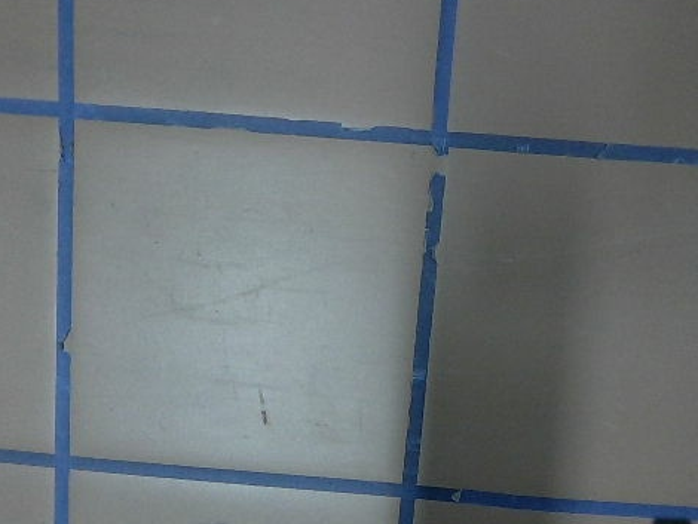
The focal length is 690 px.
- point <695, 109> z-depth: 16.7 inches.
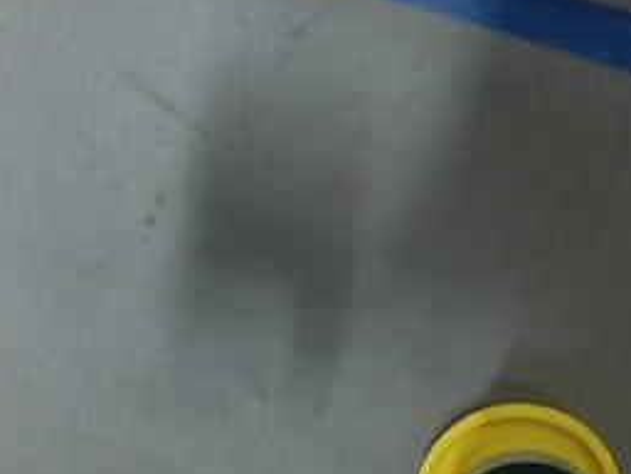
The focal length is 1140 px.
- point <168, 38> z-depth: 7.9 inches.
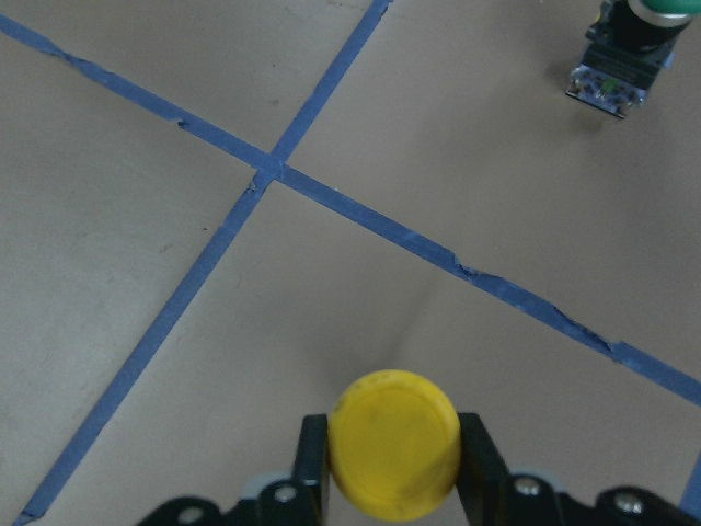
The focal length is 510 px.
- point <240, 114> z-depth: 10.8 inches.
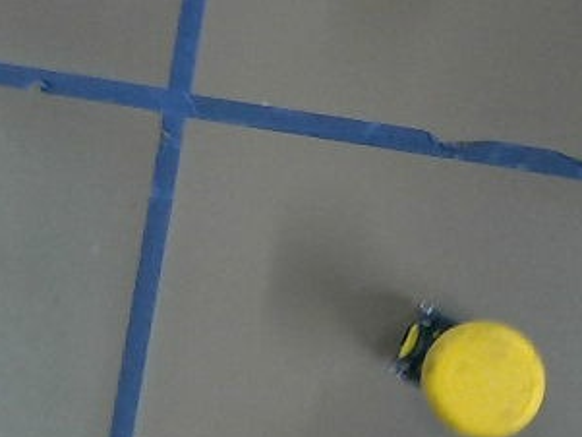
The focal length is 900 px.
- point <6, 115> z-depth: 14.6 inches.
